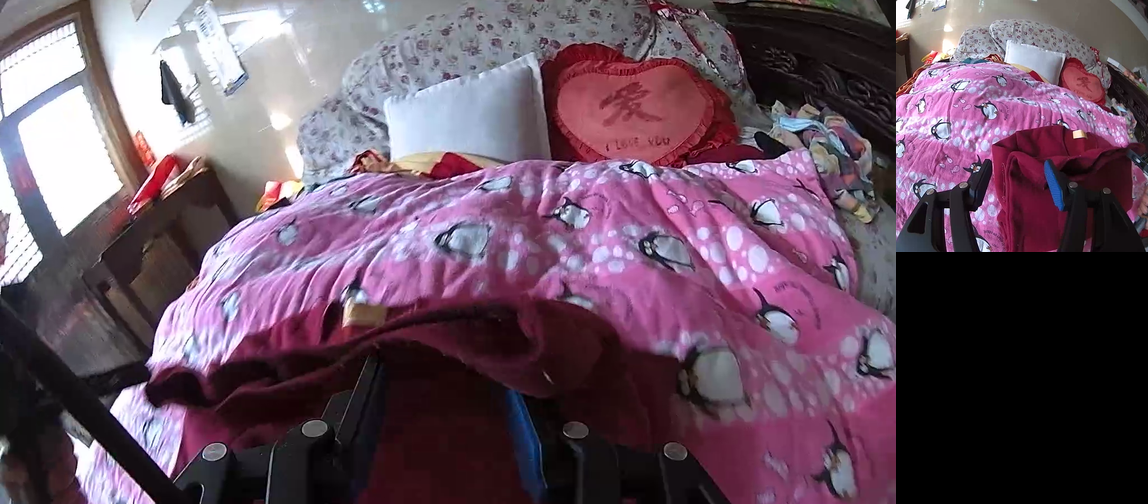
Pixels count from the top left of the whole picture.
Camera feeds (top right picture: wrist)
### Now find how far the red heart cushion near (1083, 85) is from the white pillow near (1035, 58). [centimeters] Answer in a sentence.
The distance of the white pillow near (1035, 58) from the red heart cushion near (1083, 85) is about 37.6 centimeters.

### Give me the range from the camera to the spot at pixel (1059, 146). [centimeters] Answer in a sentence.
The distance between the lens and the spot at pixel (1059, 146) is 25.3 centimeters.

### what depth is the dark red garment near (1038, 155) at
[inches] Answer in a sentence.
The dark red garment near (1038, 155) appears at a camera distance of 9.4 inches.

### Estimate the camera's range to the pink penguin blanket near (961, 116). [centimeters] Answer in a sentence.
The distance between the lens and the pink penguin blanket near (961, 116) is 22.6 centimeters.

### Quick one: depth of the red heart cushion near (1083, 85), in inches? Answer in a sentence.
In this image, the depth of the red heart cushion near (1083, 85) is roughly 28.2 inches.

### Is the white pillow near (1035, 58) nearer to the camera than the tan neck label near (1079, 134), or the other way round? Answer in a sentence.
Comparing the tan neck label near (1079, 134) and the white pillow near (1035, 58), the smaller distance from the camera belongs to the tan neck label.

